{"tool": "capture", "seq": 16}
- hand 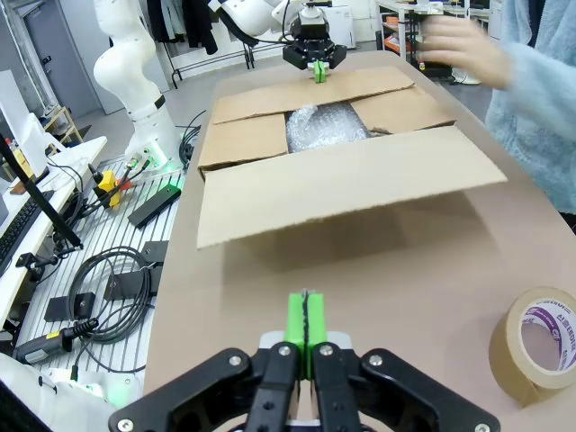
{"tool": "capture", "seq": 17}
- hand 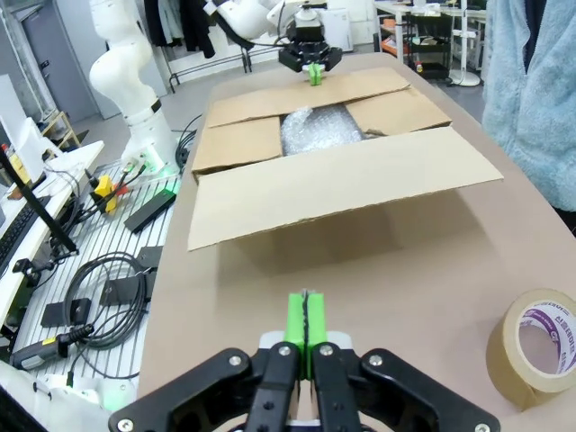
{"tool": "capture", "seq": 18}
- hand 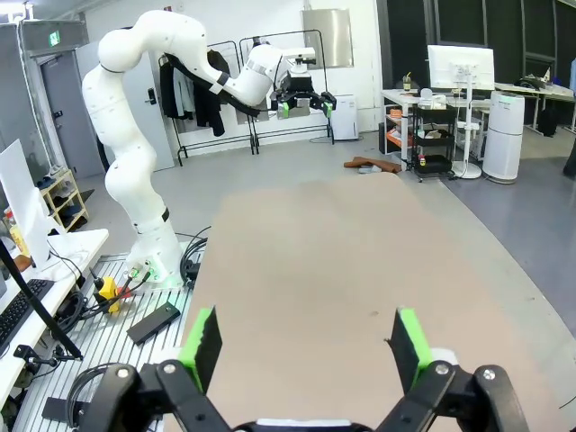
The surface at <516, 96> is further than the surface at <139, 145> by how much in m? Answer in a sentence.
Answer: The gap is 1.46 metres.
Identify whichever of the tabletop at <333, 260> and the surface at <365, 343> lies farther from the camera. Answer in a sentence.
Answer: The tabletop at <333, 260> is the more distant one.
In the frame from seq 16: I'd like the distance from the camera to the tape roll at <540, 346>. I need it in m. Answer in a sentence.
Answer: I'd say 0.25 metres.
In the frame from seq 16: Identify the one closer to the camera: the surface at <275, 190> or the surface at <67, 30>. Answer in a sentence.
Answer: The surface at <275, 190> is closest.
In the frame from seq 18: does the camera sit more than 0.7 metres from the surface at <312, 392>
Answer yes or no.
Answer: No.
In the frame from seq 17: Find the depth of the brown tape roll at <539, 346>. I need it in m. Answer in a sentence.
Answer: I'd say 0.25 metres.
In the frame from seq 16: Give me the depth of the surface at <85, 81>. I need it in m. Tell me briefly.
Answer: Looks like 3.87 metres.
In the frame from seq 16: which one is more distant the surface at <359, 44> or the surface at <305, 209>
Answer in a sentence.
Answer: My answer is the surface at <359, 44>.
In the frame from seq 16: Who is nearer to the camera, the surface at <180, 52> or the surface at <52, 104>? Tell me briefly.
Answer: The surface at <52, 104>, I think.
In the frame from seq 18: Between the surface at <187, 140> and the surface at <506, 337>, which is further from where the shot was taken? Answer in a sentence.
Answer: The farther one is the surface at <187, 140>.
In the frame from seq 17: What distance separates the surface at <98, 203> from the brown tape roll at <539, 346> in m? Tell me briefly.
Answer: Roughly 0.99 metres.
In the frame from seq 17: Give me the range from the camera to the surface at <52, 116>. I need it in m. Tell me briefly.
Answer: About 2.54 metres from the camera.
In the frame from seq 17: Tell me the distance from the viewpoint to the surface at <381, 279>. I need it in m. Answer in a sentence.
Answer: It's 0.36 metres away.
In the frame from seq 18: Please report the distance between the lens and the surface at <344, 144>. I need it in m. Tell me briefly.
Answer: Close to 4.01 metres.
